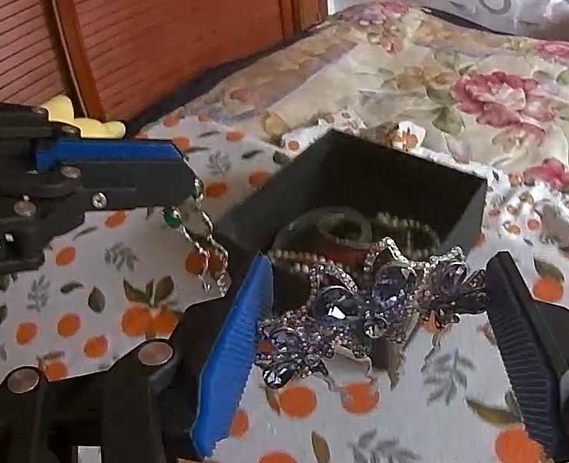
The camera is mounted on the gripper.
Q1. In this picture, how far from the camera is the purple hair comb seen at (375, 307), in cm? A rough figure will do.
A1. The camera is 11 cm from the purple hair comb seen at (375, 307).

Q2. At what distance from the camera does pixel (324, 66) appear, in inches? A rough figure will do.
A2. Estimated at 43 in.

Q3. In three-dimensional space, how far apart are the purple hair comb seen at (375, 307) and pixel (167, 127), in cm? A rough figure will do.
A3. About 44 cm apart.

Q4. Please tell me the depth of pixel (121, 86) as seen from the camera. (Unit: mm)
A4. About 999 mm from the camera.

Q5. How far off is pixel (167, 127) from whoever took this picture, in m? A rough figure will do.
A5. Its depth is about 0.50 m.

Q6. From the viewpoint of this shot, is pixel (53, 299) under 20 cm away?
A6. Nope

